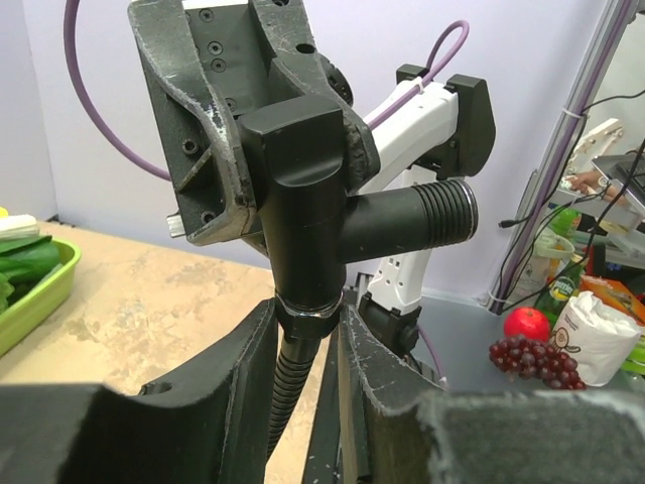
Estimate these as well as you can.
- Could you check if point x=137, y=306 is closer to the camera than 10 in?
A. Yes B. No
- B
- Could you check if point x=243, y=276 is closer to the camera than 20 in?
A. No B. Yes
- A
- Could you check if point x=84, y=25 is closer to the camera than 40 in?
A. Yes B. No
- A
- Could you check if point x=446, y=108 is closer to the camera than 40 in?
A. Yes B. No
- A
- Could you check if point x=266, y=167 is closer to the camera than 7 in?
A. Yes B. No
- A
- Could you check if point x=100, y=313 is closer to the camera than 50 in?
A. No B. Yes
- B
